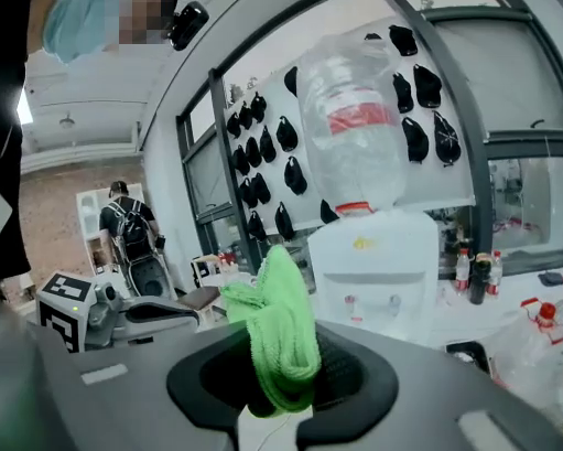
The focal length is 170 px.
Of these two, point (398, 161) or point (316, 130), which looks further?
point (316, 130)

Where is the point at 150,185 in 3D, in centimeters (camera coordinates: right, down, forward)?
(-216.4, -69.4, 233.2)

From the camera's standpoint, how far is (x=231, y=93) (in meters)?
1.401

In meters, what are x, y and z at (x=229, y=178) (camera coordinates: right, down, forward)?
(-0.468, -0.434, 1.458)

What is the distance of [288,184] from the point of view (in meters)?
1.164

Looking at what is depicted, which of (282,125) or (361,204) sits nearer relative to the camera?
(361,204)

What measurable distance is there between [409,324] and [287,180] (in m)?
1.063

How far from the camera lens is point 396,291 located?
324 mm

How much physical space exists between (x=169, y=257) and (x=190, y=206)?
3.207 ft

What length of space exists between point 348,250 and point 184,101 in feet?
8.579

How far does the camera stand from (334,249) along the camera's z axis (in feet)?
1.268

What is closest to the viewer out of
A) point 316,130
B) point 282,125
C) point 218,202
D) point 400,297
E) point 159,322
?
point 159,322

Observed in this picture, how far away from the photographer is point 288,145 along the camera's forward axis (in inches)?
44.45

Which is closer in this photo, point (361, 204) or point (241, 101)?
point (361, 204)

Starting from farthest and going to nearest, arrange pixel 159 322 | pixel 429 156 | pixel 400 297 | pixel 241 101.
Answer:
pixel 241 101
pixel 429 156
pixel 400 297
pixel 159 322

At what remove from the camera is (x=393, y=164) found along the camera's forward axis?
12.89 inches

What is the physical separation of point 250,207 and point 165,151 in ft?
5.011

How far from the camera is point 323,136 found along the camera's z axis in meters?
0.391

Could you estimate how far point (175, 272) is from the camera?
90.26 inches

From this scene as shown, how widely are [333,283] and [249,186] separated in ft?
3.810

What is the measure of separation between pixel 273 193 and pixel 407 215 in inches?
42.61

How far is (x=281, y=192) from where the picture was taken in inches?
50.28

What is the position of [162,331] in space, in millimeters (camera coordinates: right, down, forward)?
(-131, 113, 138)
